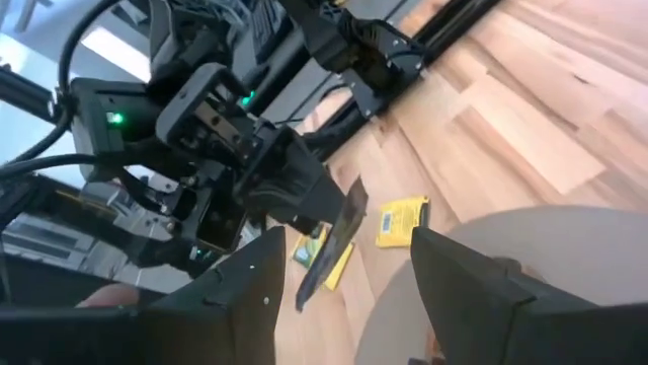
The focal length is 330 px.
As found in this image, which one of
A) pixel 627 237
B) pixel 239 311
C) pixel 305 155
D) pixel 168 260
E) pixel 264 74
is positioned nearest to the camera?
pixel 239 311

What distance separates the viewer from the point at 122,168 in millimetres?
248

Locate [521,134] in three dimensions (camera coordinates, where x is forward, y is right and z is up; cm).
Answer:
(36.4, 22.4, 5.6)

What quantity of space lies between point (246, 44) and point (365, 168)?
79.4cm

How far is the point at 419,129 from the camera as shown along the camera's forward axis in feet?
1.587

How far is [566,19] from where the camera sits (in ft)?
1.270

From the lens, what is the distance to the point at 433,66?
0.522 m

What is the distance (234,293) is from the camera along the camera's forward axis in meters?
0.062

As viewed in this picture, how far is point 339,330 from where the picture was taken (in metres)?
0.424

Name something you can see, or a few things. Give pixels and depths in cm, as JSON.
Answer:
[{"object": "held sachet", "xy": [333, 243], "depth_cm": 19.6}]

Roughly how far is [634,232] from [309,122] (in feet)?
1.906

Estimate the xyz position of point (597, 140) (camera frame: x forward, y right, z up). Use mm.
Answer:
(306, 261, 42)

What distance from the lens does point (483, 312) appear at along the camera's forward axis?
0.069 metres

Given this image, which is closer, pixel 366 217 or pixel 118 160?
pixel 118 160

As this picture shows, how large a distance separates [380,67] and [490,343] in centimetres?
50.4

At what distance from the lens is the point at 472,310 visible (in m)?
0.073

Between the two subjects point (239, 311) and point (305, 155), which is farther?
point (305, 155)
